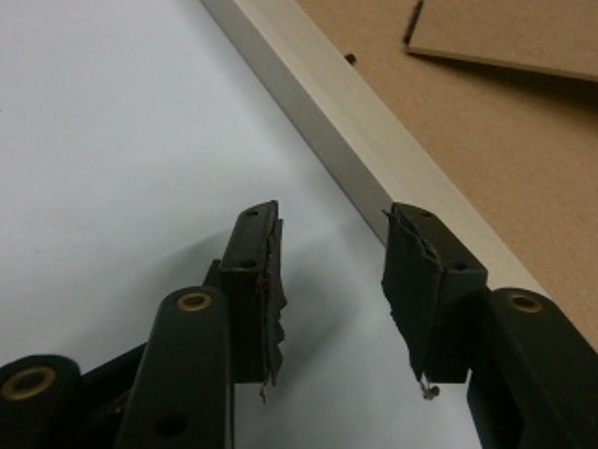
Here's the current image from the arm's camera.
How far away from the viewer does the point at (x=85, y=19) sit? Approximately 6.3 in.
As seen in the photo, which lies farther from the camera: the point at (x=542, y=173) or the point at (x=393, y=427)? That would be the point at (x=542, y=173).
Looking at this photo, would you say the point at (x=559, y=51) is nearer to the camera than the point at (x=369, y=367)? (Y/N) N
Find the distance between the point at (x=369, y=367) and the point at (x=542, y=173). roughly 4.4 in
If you measured straight from the point at (x=12, y=178) to the point at (x=559, y=51) with a ruler, what would you get? My estimate is 8.4 in.
does the point at (x=449, y=427) sit further than 9 in away from the lens
(Y/N) N
For this image, determine the depth of the point at (x=12, y=178). 4.9 in.
